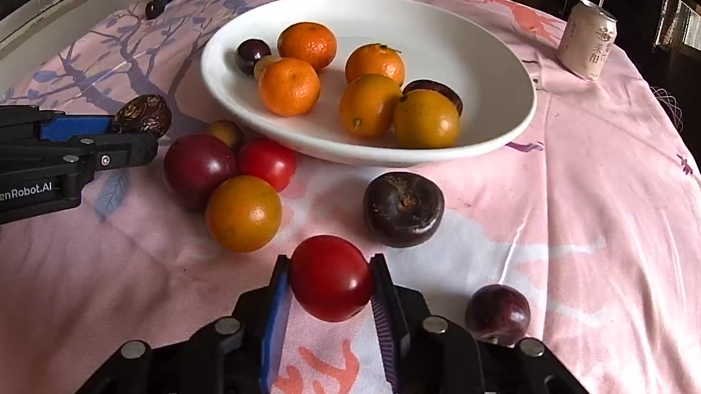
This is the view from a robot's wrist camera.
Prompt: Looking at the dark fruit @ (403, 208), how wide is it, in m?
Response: Looks like 0.040 m.

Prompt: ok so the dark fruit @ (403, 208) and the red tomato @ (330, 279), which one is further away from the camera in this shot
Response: the dark fruit

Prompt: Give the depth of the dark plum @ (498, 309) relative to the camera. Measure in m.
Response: The camera is 0.113 m from the dark plum @ (498, 309).

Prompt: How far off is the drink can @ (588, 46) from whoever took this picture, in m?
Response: 0.265 m, roughly.

